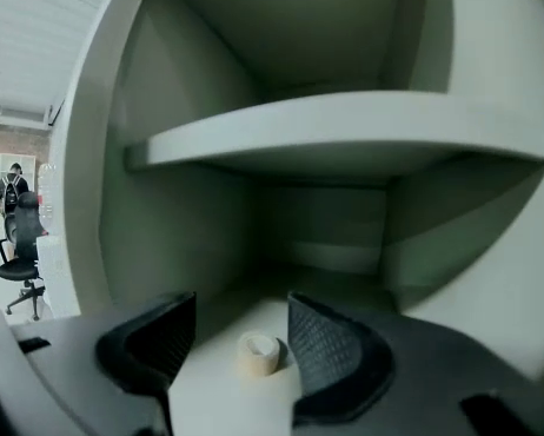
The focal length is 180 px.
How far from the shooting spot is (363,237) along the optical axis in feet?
1.305

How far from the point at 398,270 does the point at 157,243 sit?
0.360 m

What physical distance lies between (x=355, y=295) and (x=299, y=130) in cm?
33.3

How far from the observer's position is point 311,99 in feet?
0.227

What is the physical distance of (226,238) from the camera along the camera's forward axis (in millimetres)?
299

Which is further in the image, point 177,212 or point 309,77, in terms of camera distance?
point 309,77

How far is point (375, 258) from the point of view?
39.4cm

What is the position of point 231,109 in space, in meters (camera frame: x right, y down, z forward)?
(-0.066, -0.191, 0.273)

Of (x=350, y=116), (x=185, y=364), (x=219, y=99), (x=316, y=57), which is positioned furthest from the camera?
(x=316, y=57)

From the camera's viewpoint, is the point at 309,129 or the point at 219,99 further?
the point at 219,99

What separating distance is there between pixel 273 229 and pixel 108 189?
1.258 ft

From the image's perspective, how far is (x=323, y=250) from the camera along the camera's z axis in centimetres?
43.0

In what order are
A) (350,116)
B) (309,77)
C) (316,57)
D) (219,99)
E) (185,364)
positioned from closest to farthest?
(350,116) → (185,364) → (219,99) → (316,57) → (309,77)

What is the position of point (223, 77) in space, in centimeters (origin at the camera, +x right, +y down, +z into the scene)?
(-7.3, -23.3, 23.7)

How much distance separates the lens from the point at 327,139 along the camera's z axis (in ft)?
0.234

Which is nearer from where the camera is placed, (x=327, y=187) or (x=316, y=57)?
(x=316, y=57)

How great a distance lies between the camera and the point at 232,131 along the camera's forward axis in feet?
0.271

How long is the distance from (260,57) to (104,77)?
322mm

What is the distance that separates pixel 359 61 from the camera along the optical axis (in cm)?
27.9

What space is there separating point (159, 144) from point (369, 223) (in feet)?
1.377

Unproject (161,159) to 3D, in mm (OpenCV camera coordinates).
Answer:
(-73, -39, 101)

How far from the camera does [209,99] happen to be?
0.700 feet

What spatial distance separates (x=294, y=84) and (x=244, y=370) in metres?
0.539
